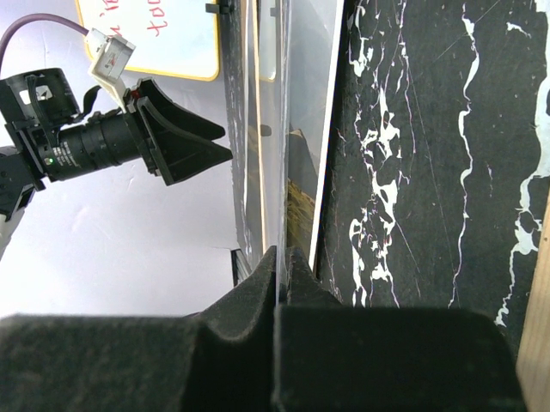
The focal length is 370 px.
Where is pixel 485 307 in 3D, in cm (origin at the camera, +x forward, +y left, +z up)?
(14.5, -8.6, -4.2)

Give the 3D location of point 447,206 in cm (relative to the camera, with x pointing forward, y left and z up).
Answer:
(16.2, -7.8, 0.0)

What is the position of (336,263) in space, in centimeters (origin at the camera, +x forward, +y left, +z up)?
(29.3, -4.9, -4.5)

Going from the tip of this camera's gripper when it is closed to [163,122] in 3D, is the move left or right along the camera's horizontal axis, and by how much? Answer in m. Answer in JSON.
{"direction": "left", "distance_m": 0.123}

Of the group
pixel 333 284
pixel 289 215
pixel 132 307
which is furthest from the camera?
pixel 132 307

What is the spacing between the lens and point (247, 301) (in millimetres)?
87

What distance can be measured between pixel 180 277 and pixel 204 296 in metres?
0.078

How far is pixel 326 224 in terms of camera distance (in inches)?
12.06

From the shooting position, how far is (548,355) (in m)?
0.103

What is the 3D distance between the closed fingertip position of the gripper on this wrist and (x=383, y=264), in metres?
0.097

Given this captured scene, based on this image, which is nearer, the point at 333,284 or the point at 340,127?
the point at 340,127

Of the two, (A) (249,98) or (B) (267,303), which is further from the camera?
(A) (249,98)

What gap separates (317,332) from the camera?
32 millimetres

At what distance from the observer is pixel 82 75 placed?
2.435 feet

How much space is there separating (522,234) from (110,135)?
430 millimetres

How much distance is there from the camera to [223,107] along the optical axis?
81.6 centimetres

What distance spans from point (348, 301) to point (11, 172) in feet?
1.270

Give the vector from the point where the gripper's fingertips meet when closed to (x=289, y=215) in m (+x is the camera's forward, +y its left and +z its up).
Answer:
(0.241, -0.012, 0.010)

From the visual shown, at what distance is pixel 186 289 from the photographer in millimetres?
891

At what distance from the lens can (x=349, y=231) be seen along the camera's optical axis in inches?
10.37

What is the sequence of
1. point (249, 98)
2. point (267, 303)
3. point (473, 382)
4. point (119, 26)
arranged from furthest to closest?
point (119, 26) → point (249, 98) → point (267, 303) → point (473, 382)

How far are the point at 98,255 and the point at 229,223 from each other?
286mm

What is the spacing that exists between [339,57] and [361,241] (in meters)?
0.125

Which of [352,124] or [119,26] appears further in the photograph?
[119,26]

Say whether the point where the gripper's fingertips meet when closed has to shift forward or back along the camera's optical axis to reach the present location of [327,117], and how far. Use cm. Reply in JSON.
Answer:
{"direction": "forward", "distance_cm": 11.4}

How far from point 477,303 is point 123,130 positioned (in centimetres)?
40.9

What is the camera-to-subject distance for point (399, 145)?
0.632ft
